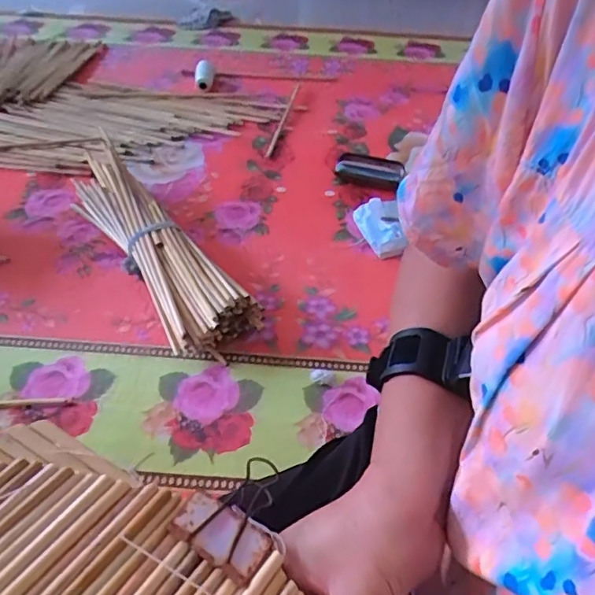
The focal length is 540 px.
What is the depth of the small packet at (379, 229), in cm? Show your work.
Opposite edges: (371, 198), (387, 258)
Physical size ≈ 12.7 cm
Size in pixels = √((387 - 371)² + (258 - 198)²) = 62 px
Distance = focal length · physical size / size in pixels = 540 · 12.7 / 62 = 110.6 cm
